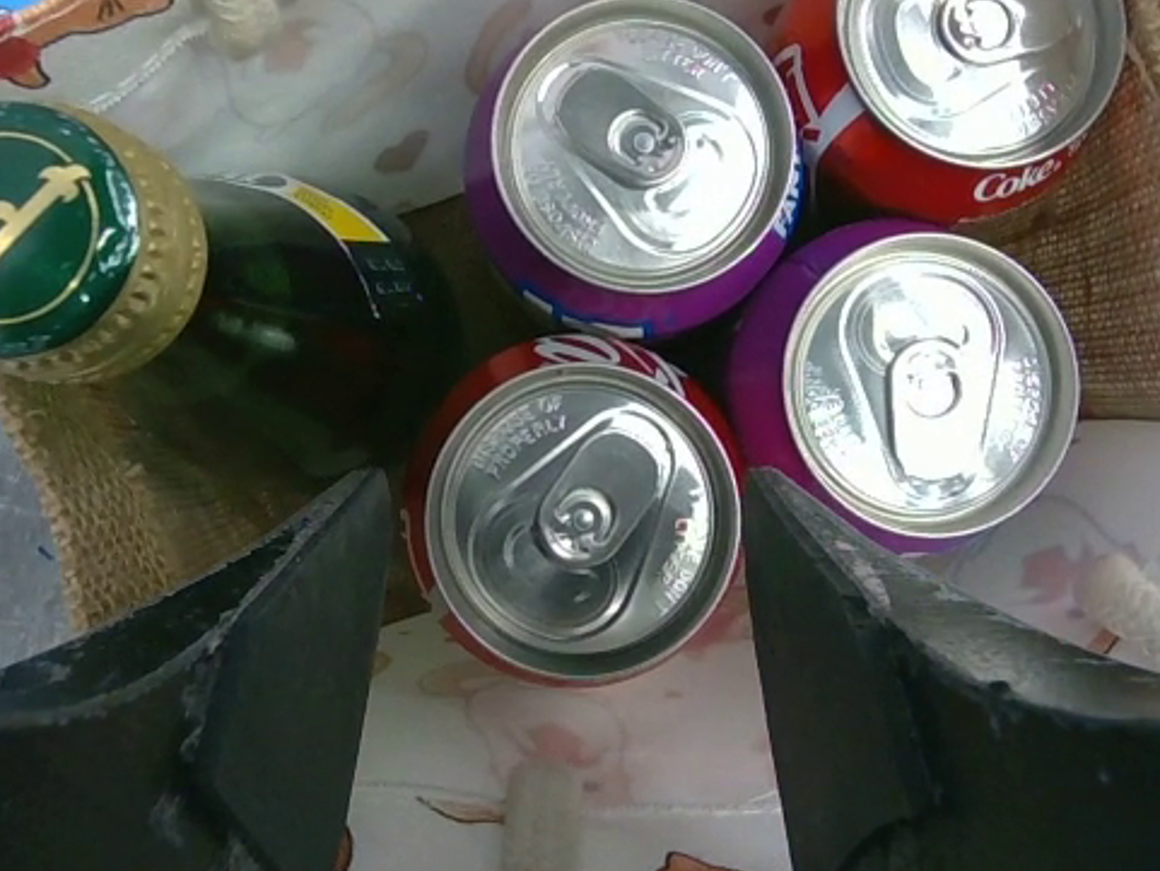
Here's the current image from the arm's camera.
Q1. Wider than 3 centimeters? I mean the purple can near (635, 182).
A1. Yes.

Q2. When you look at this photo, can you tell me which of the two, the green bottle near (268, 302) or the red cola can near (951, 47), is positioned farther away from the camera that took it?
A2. red cola can

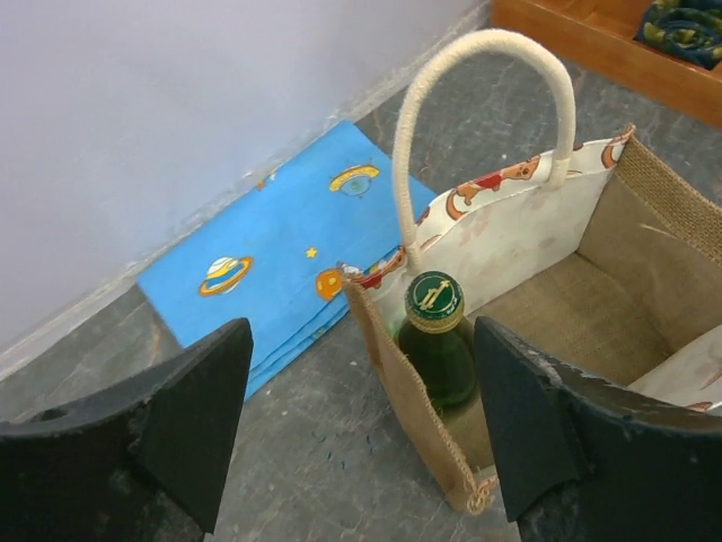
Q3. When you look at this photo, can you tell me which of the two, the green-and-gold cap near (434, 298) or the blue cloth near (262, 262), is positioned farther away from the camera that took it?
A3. blue cloth

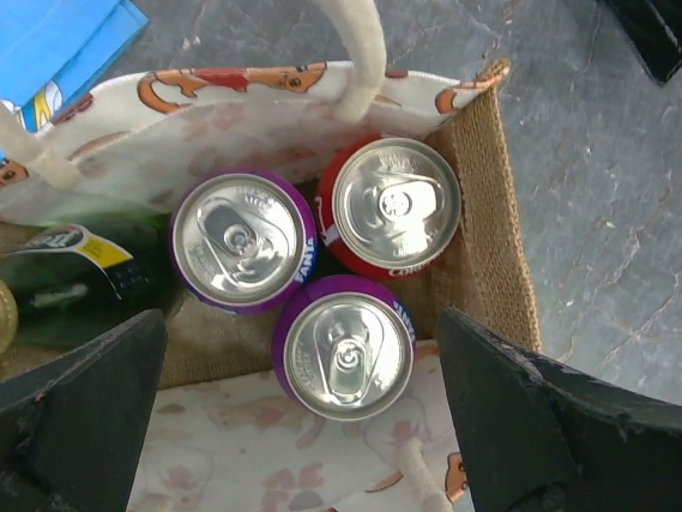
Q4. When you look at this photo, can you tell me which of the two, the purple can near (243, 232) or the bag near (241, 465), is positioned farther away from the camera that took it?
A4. bag

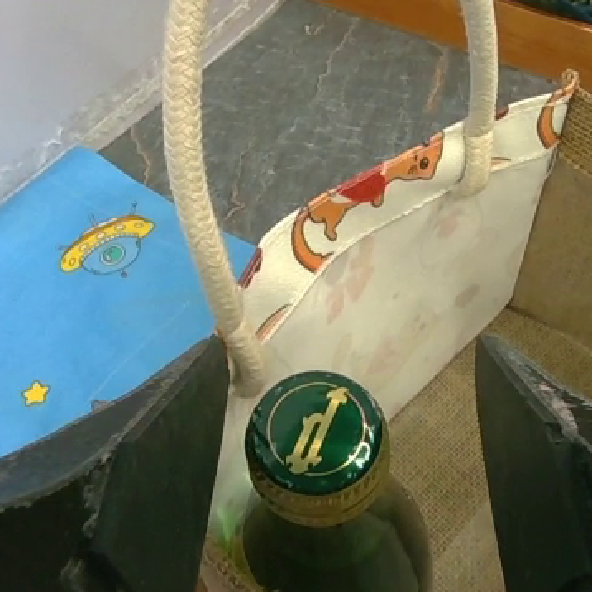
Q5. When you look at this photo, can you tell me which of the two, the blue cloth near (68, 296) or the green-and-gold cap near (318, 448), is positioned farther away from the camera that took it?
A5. blue cloth

